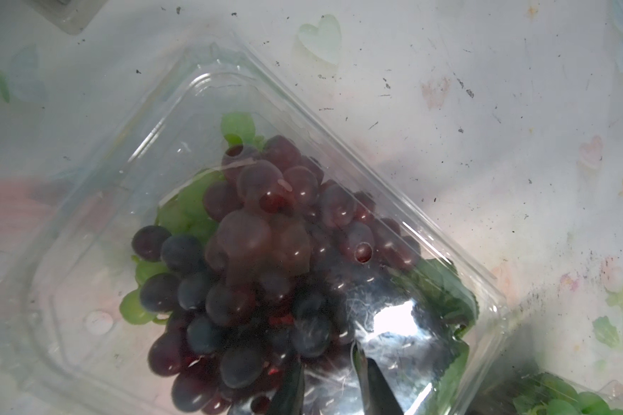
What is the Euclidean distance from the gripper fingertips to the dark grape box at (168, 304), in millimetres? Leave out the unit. 80
